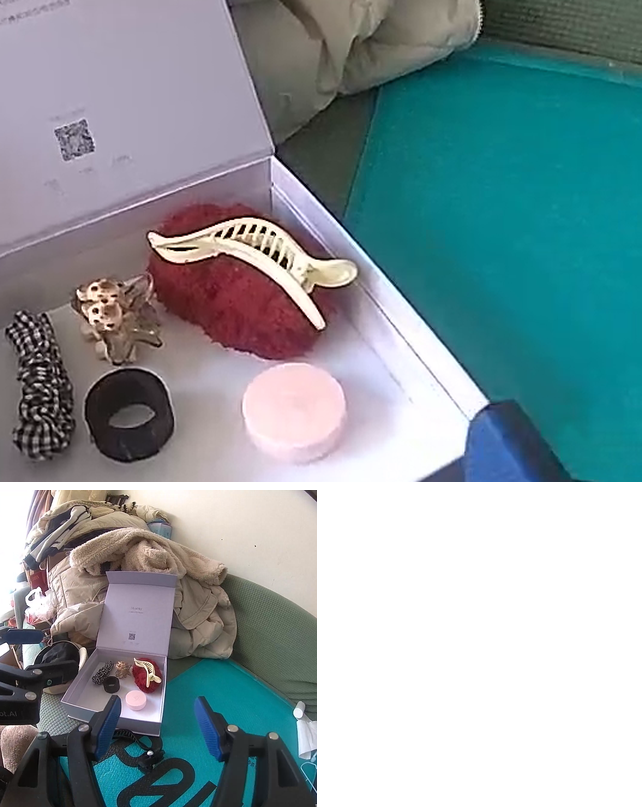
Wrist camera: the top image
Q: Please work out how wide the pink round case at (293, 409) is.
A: 2.3 inches
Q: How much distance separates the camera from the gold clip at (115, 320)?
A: 16.9 inches
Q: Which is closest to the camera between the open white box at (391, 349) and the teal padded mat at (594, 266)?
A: the open white box
